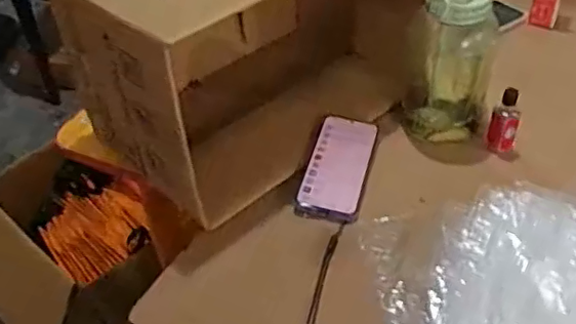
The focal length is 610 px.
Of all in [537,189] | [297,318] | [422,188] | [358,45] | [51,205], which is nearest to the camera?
[297,318]

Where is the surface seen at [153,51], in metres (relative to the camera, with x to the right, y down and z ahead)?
(-0.134, -0.109, 0.604)

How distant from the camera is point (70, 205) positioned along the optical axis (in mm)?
1390

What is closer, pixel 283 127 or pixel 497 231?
pixel 497 231

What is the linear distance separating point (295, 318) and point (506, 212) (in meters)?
0.261

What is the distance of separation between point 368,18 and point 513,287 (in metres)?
0.459

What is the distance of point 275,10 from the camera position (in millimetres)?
1009

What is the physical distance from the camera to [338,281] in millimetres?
667

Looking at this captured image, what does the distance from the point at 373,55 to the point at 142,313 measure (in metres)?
0.506

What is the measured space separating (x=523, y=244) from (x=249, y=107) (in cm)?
46.5

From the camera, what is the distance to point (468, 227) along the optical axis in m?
0.661

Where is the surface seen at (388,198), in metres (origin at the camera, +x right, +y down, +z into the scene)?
(0.125, 0.045, 0.754)

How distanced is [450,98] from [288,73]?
267 mm

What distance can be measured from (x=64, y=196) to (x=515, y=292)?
3.503 feet

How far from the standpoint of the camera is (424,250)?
2.280 ft

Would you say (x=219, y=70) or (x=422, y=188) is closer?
(x=422, y=188)

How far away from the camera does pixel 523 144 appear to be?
806 millimetres

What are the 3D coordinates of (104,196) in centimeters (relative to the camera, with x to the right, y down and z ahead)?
(-43.2, 8.1, 143.1)

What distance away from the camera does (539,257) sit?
0.642 meters

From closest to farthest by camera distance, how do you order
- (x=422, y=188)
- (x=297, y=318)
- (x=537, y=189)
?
(x=297, y=318)
(x=537, y=189)
(x=422, y=188)

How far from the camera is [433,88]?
0.817 meters

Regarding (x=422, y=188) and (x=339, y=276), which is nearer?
(x=339, y=276)

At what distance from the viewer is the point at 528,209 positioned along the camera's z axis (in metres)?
0.680
